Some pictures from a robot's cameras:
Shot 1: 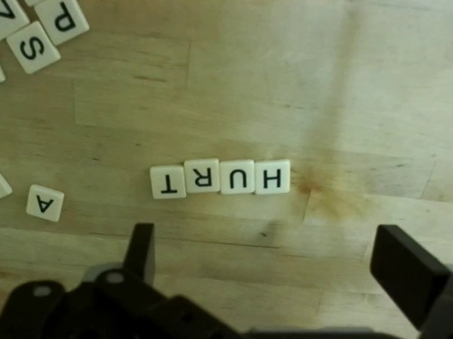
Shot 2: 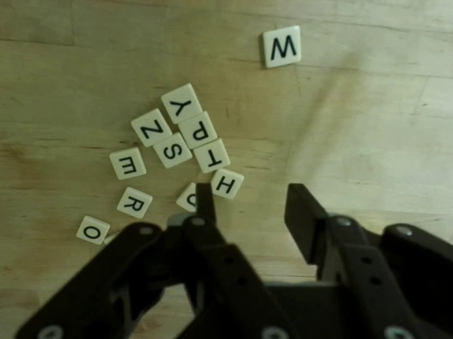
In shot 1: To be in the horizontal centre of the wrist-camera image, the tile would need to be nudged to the right.
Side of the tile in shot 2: left.
